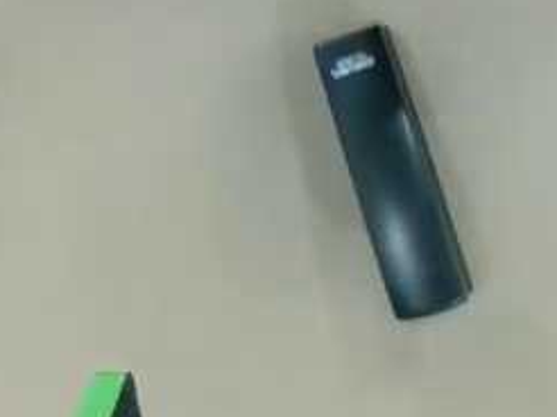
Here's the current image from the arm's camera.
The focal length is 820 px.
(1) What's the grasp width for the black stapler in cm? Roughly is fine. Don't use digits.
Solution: three centimetres
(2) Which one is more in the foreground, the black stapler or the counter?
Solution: the black stapler
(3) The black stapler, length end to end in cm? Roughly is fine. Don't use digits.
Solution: eleven centimetres
